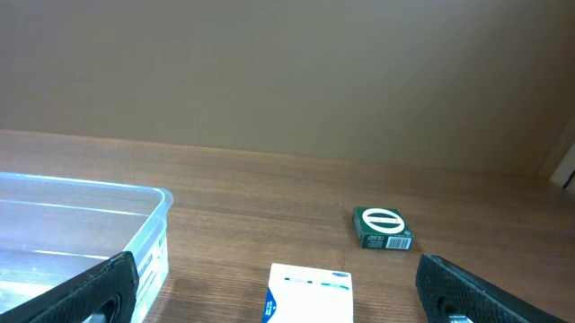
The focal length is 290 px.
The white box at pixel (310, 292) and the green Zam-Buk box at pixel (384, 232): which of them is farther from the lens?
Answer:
green Zam-Buk box
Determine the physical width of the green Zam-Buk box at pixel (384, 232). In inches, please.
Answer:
2.8
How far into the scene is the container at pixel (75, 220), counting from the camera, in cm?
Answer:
28.7
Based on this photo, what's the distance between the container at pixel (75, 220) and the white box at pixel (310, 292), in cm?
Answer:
24.1
